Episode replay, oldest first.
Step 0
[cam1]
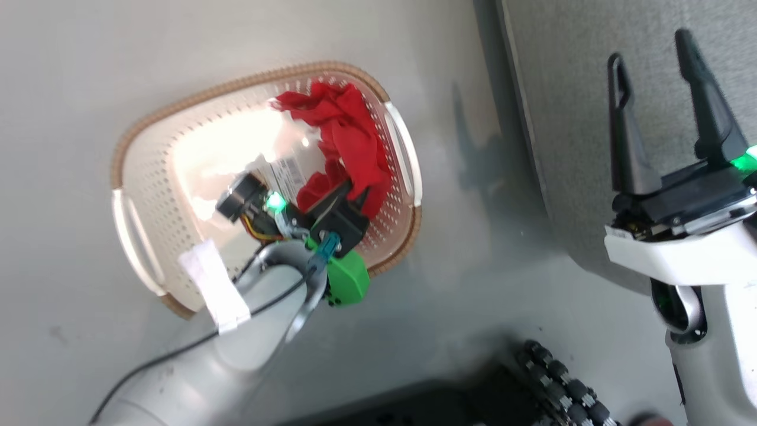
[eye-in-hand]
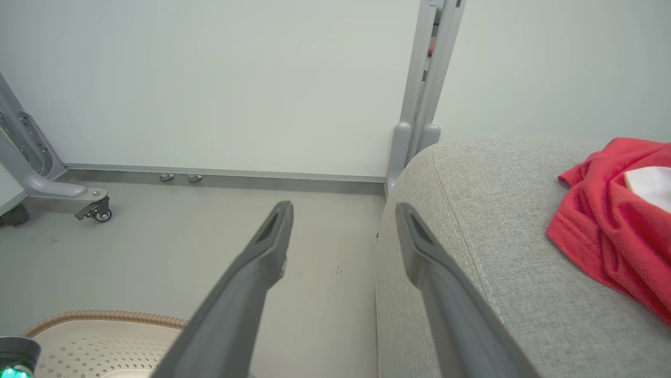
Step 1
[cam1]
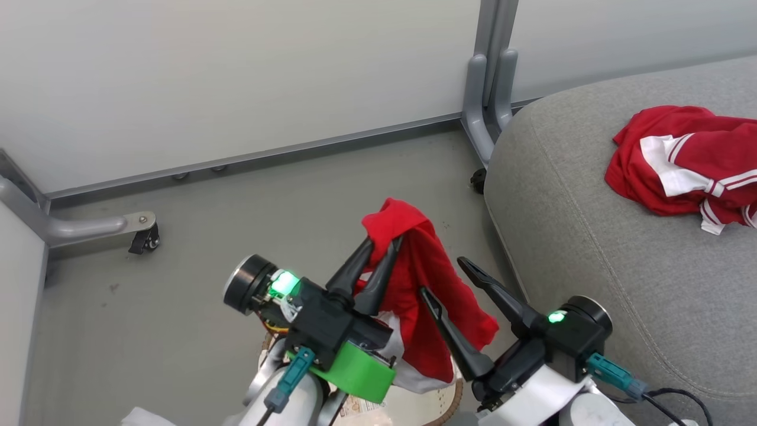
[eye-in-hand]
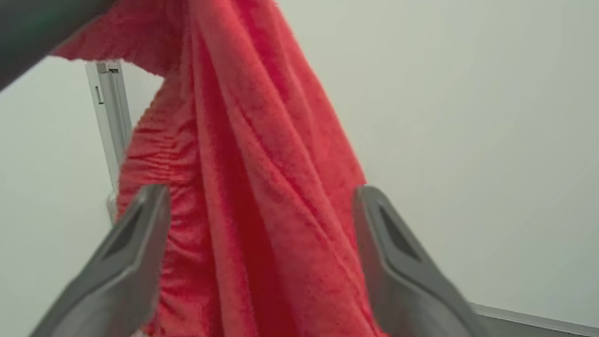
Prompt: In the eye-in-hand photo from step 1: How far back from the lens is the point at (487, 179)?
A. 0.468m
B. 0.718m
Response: B

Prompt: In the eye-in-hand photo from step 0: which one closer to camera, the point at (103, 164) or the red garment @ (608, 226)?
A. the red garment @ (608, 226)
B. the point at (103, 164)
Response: A

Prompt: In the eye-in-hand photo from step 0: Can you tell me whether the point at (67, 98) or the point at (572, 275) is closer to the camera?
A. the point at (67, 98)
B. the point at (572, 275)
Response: B

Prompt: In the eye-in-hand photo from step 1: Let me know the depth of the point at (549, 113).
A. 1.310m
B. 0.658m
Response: B

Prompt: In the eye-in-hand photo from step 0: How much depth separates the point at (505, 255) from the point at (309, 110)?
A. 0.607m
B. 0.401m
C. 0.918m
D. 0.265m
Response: B

